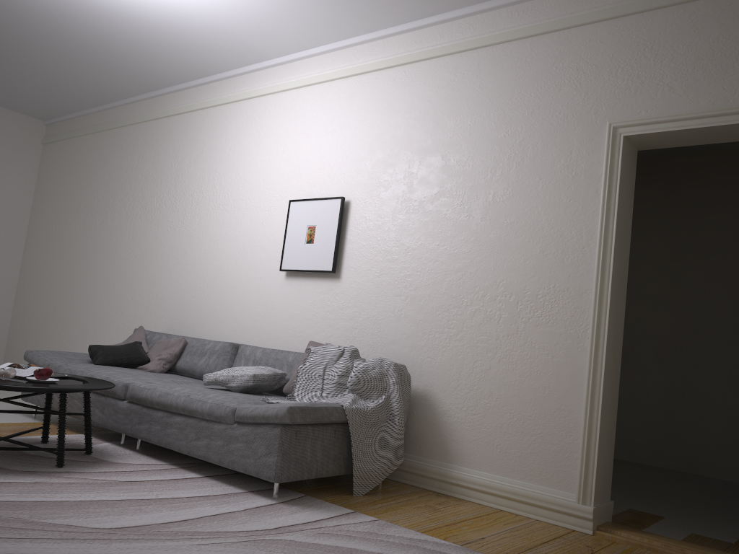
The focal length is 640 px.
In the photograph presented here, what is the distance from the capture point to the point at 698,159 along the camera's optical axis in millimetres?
6577

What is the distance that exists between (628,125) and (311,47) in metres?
2.80

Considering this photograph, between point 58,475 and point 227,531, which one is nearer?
point 227,531

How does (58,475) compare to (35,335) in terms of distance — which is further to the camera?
(35,335)

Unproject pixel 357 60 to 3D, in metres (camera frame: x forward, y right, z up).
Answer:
(4.99, -0.29, 1.70)

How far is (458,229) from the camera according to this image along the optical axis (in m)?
4.17

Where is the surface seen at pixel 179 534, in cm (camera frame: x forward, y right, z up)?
(256, -86, -103)

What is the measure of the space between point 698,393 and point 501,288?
3.44 metres

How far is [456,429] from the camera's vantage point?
3.95 metres

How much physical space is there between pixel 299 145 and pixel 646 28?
276 cm

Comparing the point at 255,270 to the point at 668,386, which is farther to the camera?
the point at 668,386

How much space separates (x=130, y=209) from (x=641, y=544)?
223 inches

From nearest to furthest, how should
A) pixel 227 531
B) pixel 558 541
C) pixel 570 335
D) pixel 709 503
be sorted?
pixel 227 531, pixel 558 541, pixel 570 335, pixel 709 503

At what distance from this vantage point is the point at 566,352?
3.60m

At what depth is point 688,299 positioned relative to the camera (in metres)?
6.42

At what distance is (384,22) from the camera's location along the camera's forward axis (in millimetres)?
4689

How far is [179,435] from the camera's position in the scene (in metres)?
3.73

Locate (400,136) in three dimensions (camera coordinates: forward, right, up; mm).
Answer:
(4600, 36, 1015)

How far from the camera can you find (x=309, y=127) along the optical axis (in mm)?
5203

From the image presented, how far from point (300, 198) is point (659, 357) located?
3985 mm

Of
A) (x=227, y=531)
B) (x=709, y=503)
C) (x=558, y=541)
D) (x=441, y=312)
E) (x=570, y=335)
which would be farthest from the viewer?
(x=709, y=503)

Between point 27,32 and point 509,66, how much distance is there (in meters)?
4.29

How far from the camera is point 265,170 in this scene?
5451 mm
